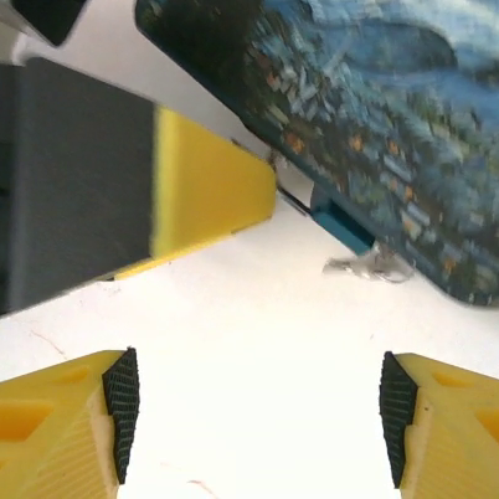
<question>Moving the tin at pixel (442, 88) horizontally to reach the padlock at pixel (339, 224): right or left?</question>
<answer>left</answer>
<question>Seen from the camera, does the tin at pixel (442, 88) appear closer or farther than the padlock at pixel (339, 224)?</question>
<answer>closer</answer>
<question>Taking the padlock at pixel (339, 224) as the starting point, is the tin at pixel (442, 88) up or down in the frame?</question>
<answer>up</answer>
